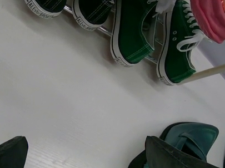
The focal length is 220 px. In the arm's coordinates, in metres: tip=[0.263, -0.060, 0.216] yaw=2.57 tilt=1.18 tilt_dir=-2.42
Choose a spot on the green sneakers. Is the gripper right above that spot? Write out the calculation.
Green sneakers: at (137, 19)
Where the gripper would land: (10, 152)
Error right in the image ≈ 0.181 m
Error up in the image ≈ 0.239 m
Image right, in the arm's axes = (cos(yaw), sin(yaw)) = (cos(2.57), sin(2.57)) = (-0.841, 0.541)
Image up, in the arm's axes = (-sin(yaw), cos(yaw)) = (-0.541, -0.841)
Move = error right × image right + error up × image up = 0.181 × (-0.841, 0.541) + 0.239 × (-0.541, -0.841) = (-0.282, -0.103) m
Target = tip + move = (0.263, -0.060) + (-0.282, -0.103) = (-0.019, -0.163) m
Length of the move = √((-0.282)² + (-0.103)²) = 0.300 m
Lined up (within 0.02 m)? 0.300 ≥ 0.02, so no
